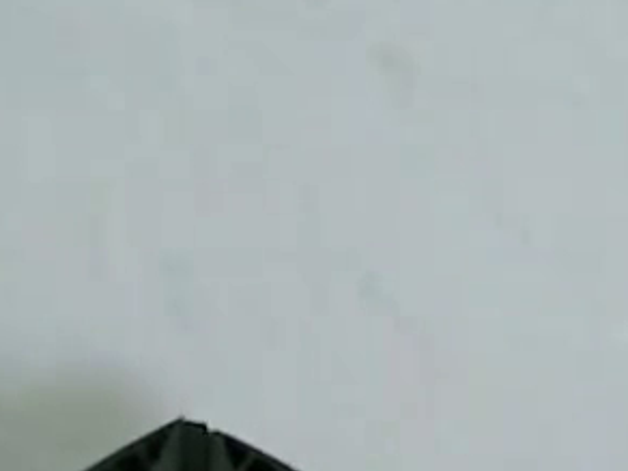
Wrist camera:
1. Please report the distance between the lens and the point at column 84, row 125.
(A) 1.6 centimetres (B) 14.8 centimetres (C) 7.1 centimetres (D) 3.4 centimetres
B
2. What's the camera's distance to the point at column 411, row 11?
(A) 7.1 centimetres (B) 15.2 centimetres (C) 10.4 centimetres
B
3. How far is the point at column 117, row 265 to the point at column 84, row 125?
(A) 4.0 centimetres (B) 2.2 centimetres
B
